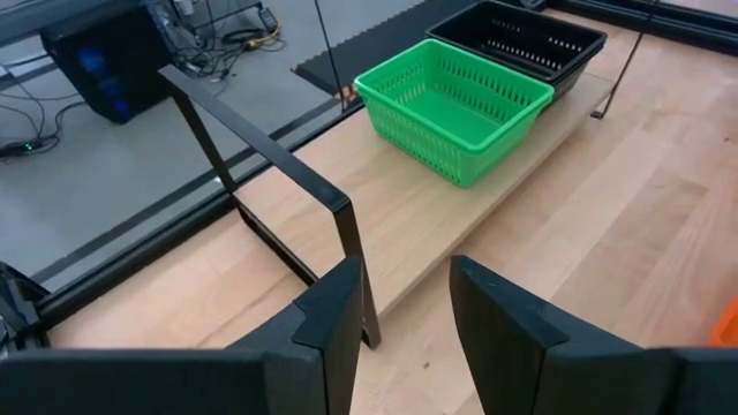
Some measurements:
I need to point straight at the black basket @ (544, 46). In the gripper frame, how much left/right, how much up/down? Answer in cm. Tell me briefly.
Shift 18.9cm right and 8.8cm up.

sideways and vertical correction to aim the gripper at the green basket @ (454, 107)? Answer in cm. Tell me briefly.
I'd say 8.1cm right and 2.2cm up.

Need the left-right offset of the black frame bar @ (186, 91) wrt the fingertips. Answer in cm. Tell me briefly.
Looks like 13.6cm left.

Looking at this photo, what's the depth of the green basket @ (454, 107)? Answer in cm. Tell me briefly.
The green basket @ (454, 107) sits about 41.6cm away.

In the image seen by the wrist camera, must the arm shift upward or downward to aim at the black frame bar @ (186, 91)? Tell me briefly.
Move the hand up.

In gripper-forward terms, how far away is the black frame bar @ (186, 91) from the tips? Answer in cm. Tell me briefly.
16.6cm in the pointing direction.

